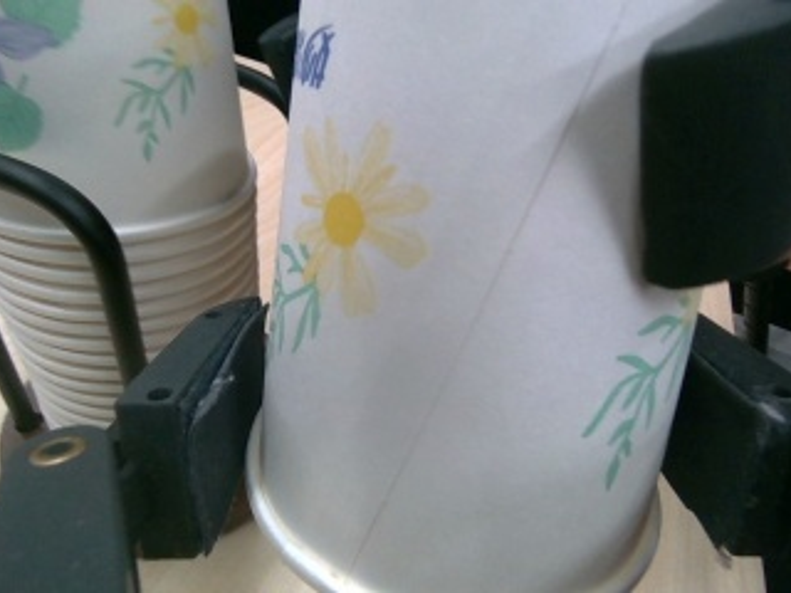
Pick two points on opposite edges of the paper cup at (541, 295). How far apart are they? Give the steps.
True span ≈ 4.6 cm
Edge pixels: (274, 283), (696, 303)
Span in the image = √((696 − 274)² + (303 − 283)²) = 422 px
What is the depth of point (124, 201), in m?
0.115
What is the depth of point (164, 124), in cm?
11.2
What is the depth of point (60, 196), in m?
0.098
